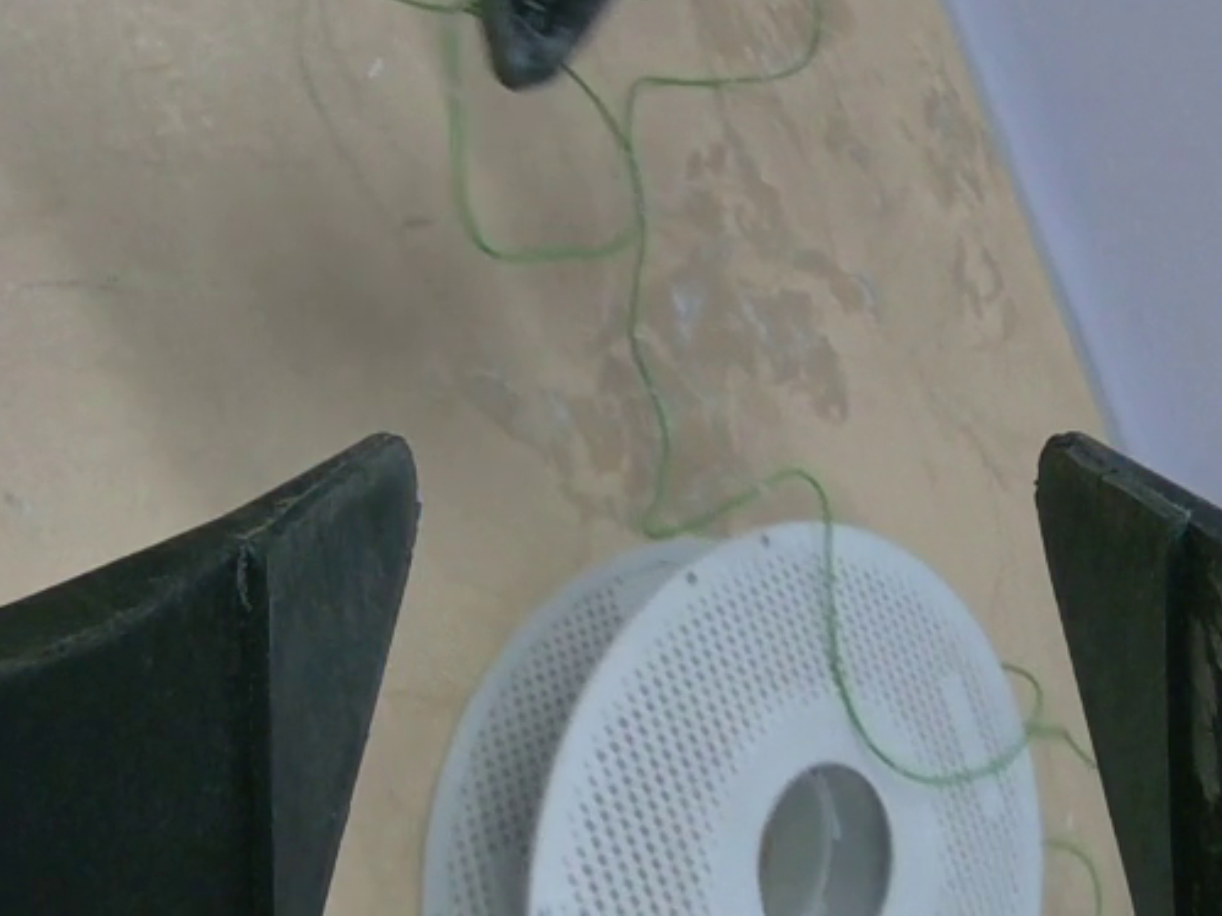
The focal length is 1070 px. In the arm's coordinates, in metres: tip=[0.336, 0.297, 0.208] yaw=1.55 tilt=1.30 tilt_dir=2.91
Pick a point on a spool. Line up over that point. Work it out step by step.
Spool: at (662, 782)
Where the gripper would land: (297, 582)
Offset right in the image ≈ 0.083 m
Offset up in the image ≈ -0.052 m
Image right, in the arm's axes = (cos(yaw), sin(yaw)) = (cos(1.55), sin(1.55)) = (0.021, 1.000)
Image up, in the arm's axes = (-sin(yaw), cos(yaw)) = (-1.000, 0.021)
Move = offset right × image right + offset up × image up = 0.083 × (0.021, 1.000) + (-0.052) × (-1.000, 0.021) = (0.054, 0.082) m
Target = tip + move = (0.336, 0.297) + (0.054, 0.082) = (0.390, 0.379) m
Length of the move = √(0.054² + 0.082²) = 0.098 m
Lined up to begin with (within 0.02 m)? 0.098 ≥ 0.02, so no
